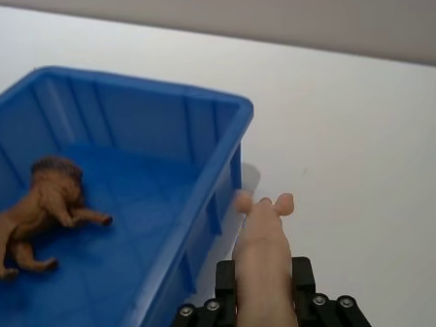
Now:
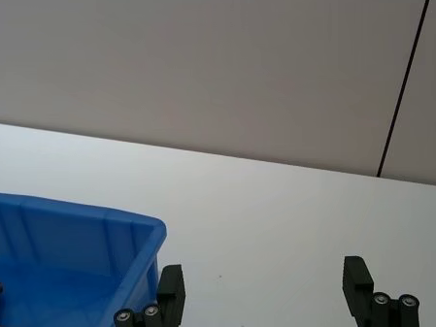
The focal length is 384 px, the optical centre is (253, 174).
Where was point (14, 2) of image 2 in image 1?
out of view
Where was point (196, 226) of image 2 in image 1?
[276, 118]
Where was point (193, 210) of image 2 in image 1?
[272, 102]
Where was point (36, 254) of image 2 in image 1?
[112, 138]
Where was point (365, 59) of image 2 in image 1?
out of view
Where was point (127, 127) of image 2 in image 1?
[194, 16]
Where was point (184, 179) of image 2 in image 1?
[258, 71]
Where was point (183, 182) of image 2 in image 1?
[258, 74]
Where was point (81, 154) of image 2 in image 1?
[147, 45]
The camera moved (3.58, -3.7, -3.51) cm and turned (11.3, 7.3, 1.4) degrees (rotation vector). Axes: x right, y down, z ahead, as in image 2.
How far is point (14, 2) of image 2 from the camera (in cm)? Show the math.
Match in image 1: out of view, so can't triangulate
Estimated depth ≈ 48.5 cm
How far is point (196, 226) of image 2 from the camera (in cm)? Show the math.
Match in image 1: (276, 118)
Lens distortion: small
With the camera's turn undone = (276, 118) rotated by (-11.3, -7.3, -1.4) degrees = (226, 194)
Disparity in y = 194 - 226 = -32 px
Pixels from centre = 194 - 174 = 20 px
Depth = (focal length · move down - pixels from centre · move ahead) / disparity = (384 · (-3.7) - 20 · (-3.51)) / (-32) = (-1420.8 - (-70.2)) / (-32) = -1350.6 / (-32) = 42.2 cm
